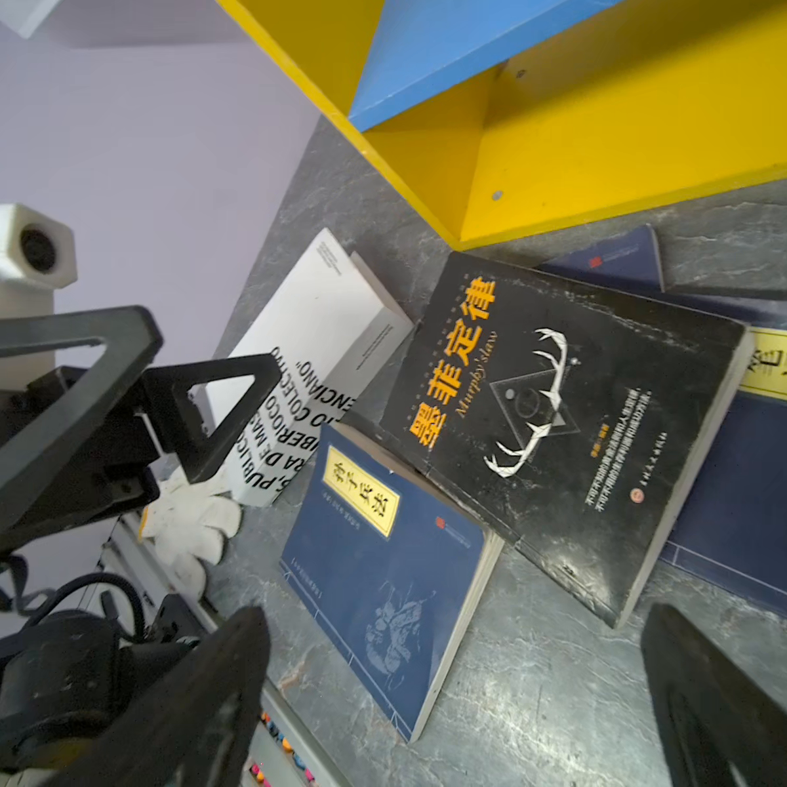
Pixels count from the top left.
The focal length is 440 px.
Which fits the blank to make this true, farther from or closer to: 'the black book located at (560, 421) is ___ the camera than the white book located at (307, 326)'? Closer to
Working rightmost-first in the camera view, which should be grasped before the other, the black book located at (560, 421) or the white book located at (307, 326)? The black book
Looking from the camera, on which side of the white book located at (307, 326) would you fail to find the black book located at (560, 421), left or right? Left
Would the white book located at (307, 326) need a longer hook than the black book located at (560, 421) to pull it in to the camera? Yes
